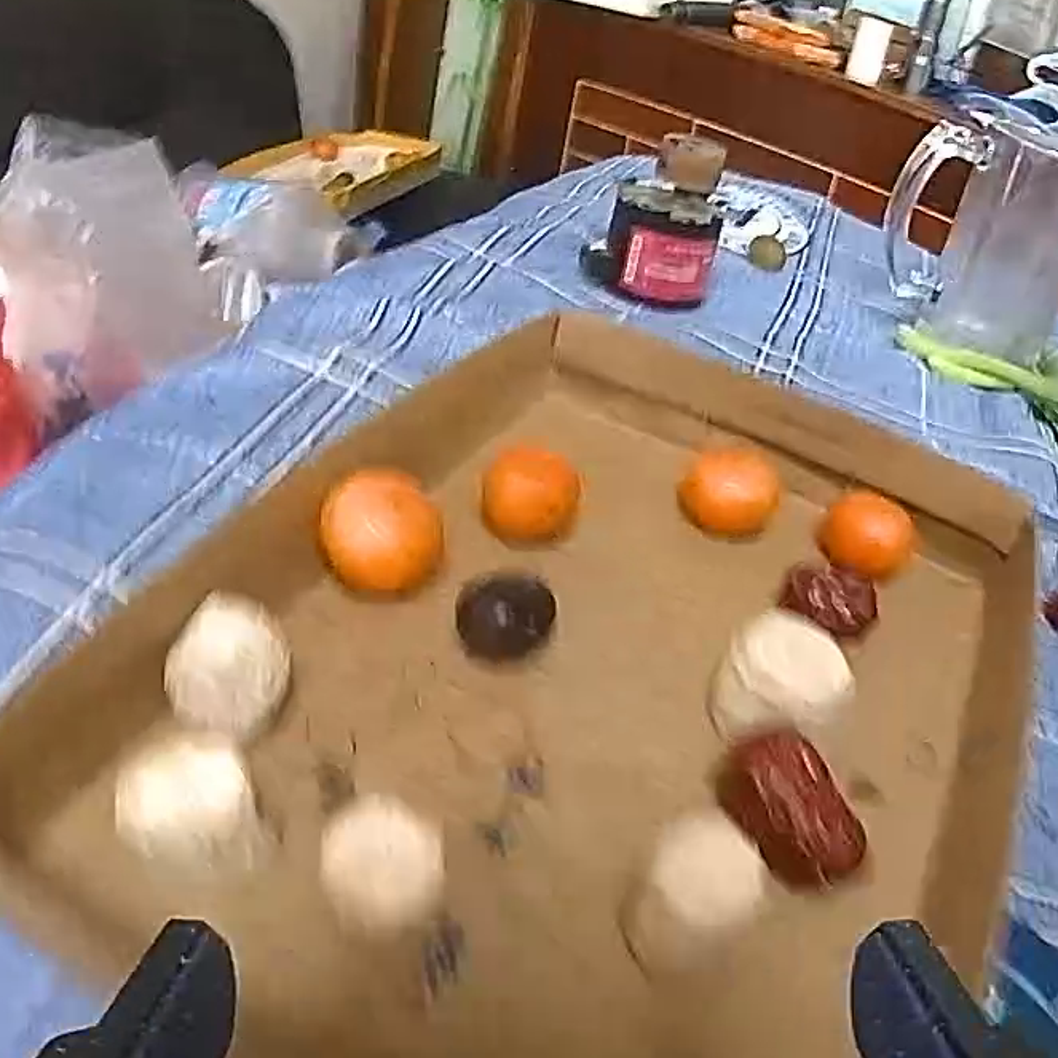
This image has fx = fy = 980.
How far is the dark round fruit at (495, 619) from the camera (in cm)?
26.2
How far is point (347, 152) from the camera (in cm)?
119.3
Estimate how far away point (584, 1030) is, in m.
0.20
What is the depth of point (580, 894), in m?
0.22
